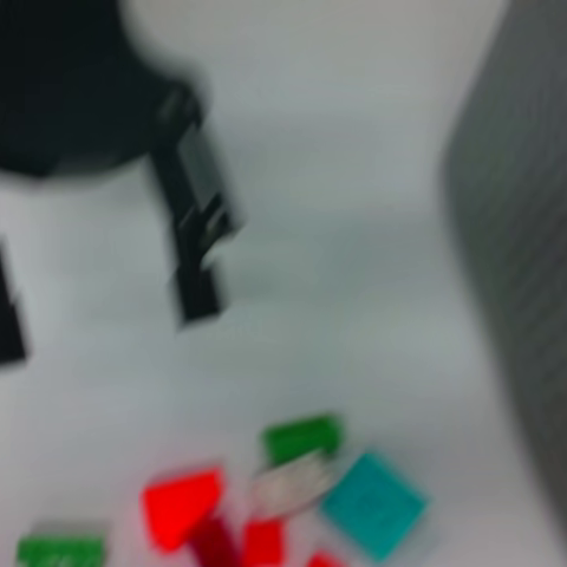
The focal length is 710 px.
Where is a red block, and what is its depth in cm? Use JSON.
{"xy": [265, 540], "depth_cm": 28.0}
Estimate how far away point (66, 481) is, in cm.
29.1
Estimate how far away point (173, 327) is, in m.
0.326
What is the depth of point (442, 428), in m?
0.310
